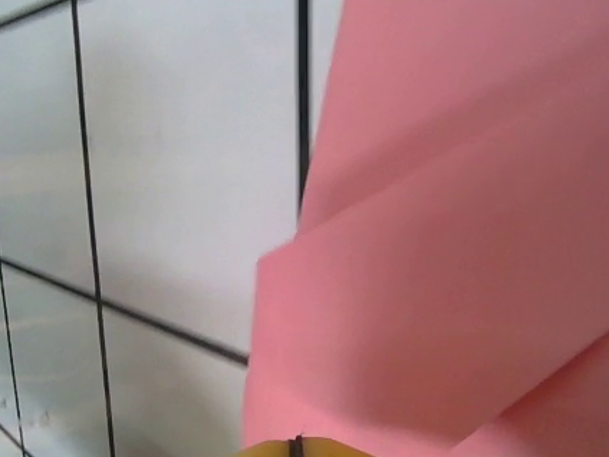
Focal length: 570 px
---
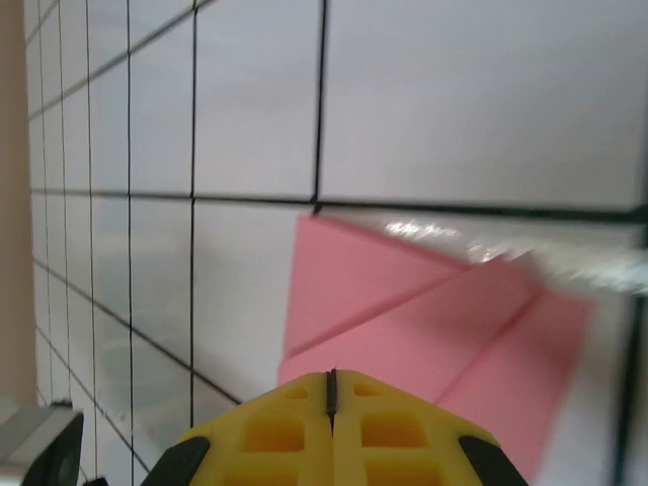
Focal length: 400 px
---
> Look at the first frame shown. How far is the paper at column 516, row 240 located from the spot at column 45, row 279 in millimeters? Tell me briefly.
Looks like 197 millimeters.
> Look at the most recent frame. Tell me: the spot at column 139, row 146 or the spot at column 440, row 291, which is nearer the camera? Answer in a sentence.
The spot at column 440, row 291 is in front.
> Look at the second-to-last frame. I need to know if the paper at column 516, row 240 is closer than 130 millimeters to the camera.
yes
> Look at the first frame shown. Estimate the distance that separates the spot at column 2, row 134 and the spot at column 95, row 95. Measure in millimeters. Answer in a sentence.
It comes to 86 millimeters.
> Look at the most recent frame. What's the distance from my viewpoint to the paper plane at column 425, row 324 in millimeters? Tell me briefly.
About 120 millimeters.
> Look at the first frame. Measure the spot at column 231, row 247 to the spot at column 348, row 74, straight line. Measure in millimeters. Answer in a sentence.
They're about 53 millimeters apart.
